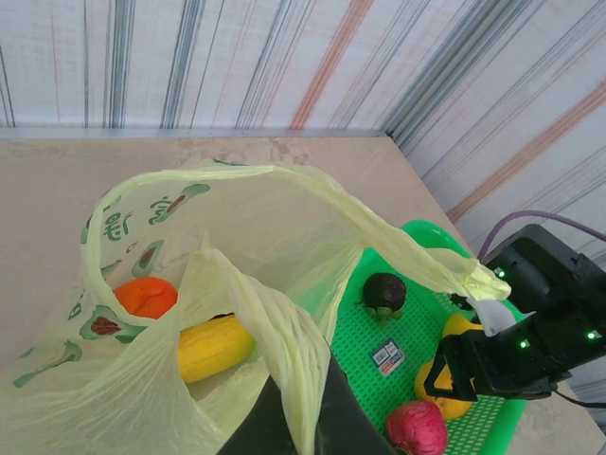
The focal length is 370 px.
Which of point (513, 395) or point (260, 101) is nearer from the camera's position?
point (513, 395)

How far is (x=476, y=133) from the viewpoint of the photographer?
2.565 ft

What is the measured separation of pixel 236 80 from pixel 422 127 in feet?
1.593

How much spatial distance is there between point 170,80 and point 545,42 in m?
0.658

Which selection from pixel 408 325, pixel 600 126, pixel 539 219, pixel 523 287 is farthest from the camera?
pixel 539 219

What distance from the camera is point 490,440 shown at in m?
0.409

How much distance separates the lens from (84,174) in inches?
18.98

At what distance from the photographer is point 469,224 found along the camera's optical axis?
0.823 meters

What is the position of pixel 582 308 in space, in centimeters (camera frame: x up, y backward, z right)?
(-7.2, -31.6, 24.5)

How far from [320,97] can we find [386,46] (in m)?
0.155

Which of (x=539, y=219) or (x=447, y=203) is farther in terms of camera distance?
(x=447, y=203)

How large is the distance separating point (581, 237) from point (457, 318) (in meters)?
0.308

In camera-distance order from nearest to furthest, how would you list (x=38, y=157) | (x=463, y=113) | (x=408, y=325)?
1. (x=38, y=157)
2. (x=408, y=325)
3. (x=463, y=113)

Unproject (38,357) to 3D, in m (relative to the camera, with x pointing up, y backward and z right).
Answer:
(-0.120, -0.330, -0.236)

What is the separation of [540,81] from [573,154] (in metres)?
0.148

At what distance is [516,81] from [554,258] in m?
0.517

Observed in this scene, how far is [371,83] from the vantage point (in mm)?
769

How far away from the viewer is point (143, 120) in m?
0.589

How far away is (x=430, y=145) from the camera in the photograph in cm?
87.3

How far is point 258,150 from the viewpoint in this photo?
0.659 m

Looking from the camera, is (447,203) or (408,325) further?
(447,203)

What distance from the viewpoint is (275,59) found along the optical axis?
0.608m

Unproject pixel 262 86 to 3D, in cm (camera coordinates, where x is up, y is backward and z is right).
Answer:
(24.1, -64.3, -6.4)
